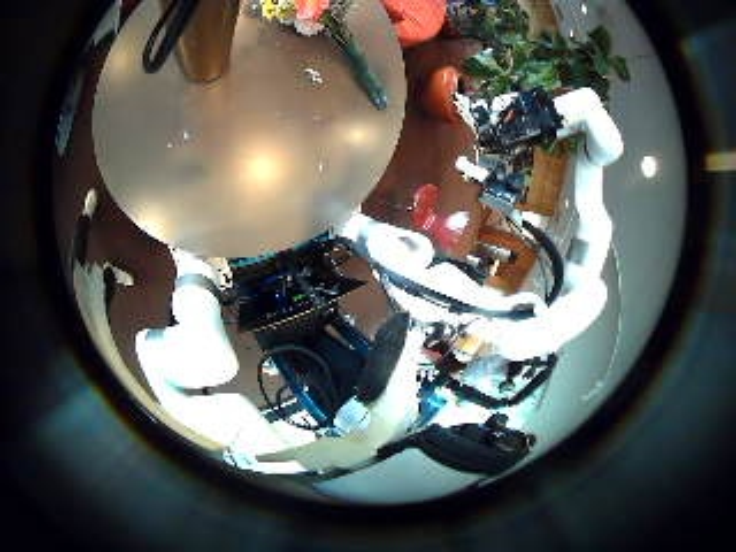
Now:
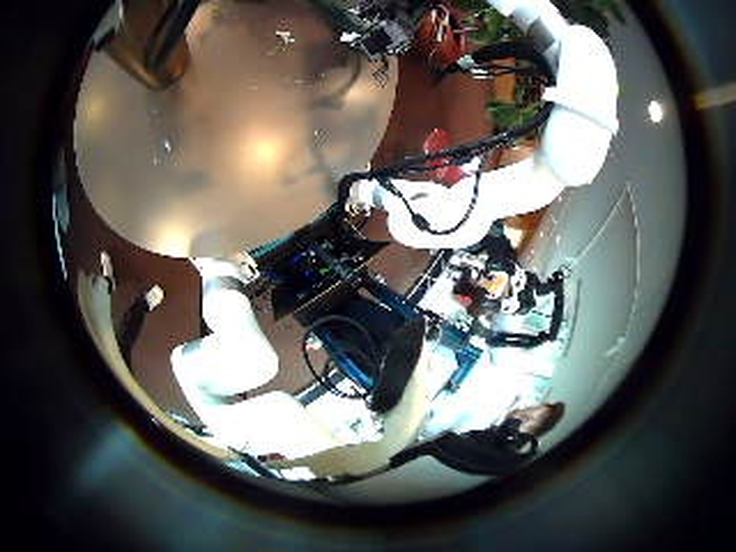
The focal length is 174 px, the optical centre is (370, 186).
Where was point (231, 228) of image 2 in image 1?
[219, 231]
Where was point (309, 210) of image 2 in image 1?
[296, 234]
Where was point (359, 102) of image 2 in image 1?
[363, 146]
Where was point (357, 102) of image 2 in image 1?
[361, 145]
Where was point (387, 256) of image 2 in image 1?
[362, 296]
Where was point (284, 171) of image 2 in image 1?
[282, 192]
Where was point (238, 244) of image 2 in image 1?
[221, 248]
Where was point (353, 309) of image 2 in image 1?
[317, 343]
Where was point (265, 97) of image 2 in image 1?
[283, 122]
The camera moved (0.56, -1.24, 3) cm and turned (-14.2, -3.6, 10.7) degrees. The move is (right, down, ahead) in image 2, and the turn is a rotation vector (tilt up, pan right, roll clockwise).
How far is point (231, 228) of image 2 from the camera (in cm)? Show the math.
Match in image 1: (219, 231)
Lens distortion: too large to triangulate
Estimated depth ≈ 27.8 cm
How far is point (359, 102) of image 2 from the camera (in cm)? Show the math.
Match in image 1: (363, 146)
Lens distortion: small
With the camera's turn undone = (363, 146) rotated by (14.2, 3.6, -10.7) degrees = (362, 98)
Parallax in y = 98 - 102 = -4 px, too small to triangulate
Estimated depth ≈ 43.1 cm
